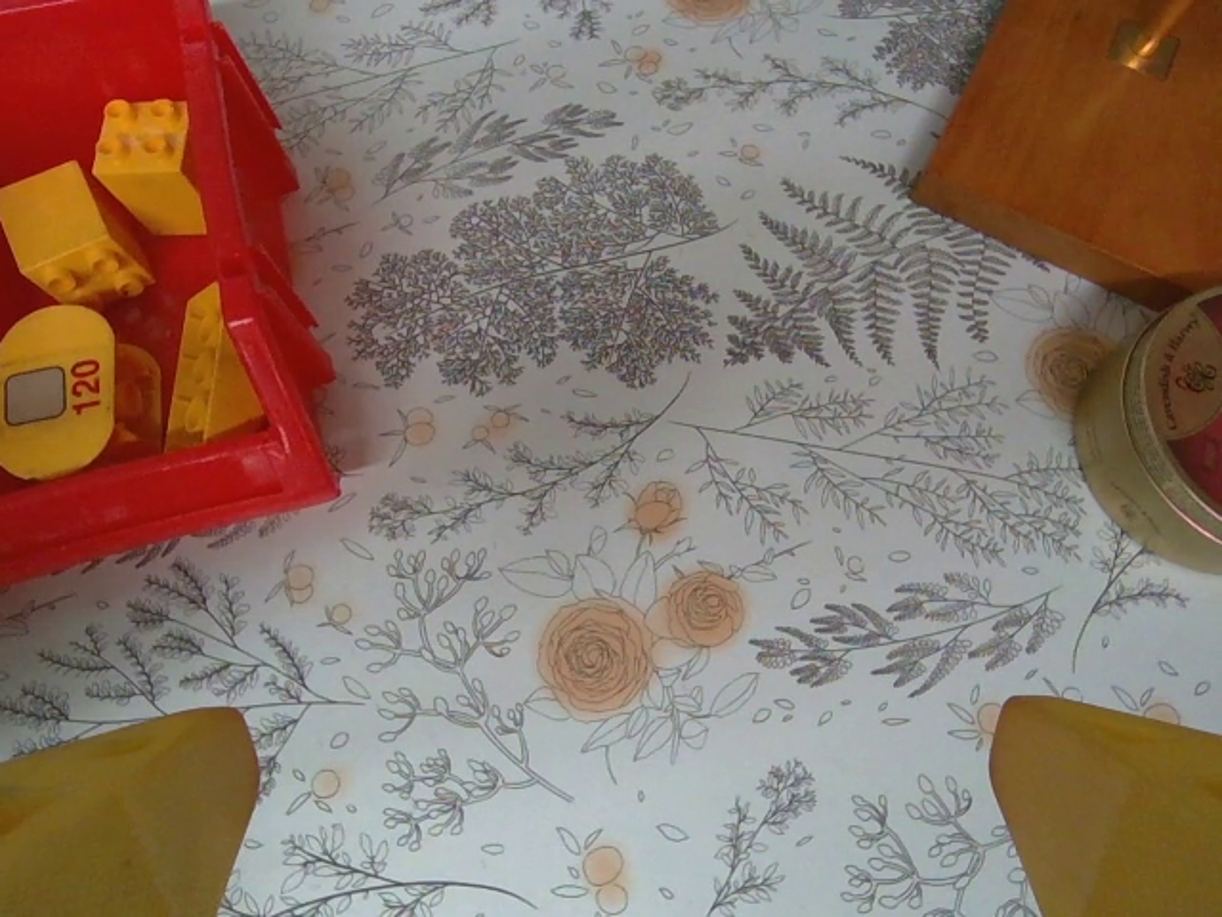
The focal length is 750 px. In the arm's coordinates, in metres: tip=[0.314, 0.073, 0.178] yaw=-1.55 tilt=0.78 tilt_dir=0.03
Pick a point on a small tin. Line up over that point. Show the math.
Small tin: pixel (1142, 488)
Spot straight below the gripper: (627, 730)
Offset right in the image ≈ 0.178 m
Offset up in the image ≈ 0.073 m
Image right, in the arm's axes = (cos(yaw), sin(yaw)) = (cos(-1.55), sin(-1.55)) = (0.021, -1.000)
Image up, in the arm's axes = (-sin(yaw), cos(yaw)) = (1.000, 0.021)
Move = offset right × image right + offset up × image up = 0.178 × (0.021, -1.000) + 0.073 × (1.000, 0.021) = (0.077, -0.176) m
Target = tip + move = (0.314, 0.073) + (0.077, -0.176) = (0.391, -0.103) m
Length of the move = √(0.077² + (-0.176)²) = 0.192 m
Lined up already (within 0.02 m)? 0.192 ≥ 0.02, so no
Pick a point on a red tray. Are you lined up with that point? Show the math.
Red tray: pixel (73, 56)
Spot straight below the gripper: (627, 730)
Offset right in the image ≈ -0.187 m
Offset up in the image ≈ 0.223 m
Image right, in the arm's axes = (cos(yaw), sin(yaw)) = (cos(-1.55), sin(-1.55)) = (0.021, -1.000)
Image up, in the arm's axes = (-sin(yaw), cos(yaw)) = (1.000, 0.021)
Move = offset right × image right + offset up × image up = -0.187 × (0.021, -1.000) + 0.223 × (1.000, 0.021) = (0.219, 0.192) m
Target = tip + move = (0.314, 0.073) + (0.219, 0.192) = (0.533, 0.265) m
Length of the move = √(0.219² + 0.192²) = 0.291 m
Lined up (within 0.02 m)? 0.291 ≥ 0.02, so no
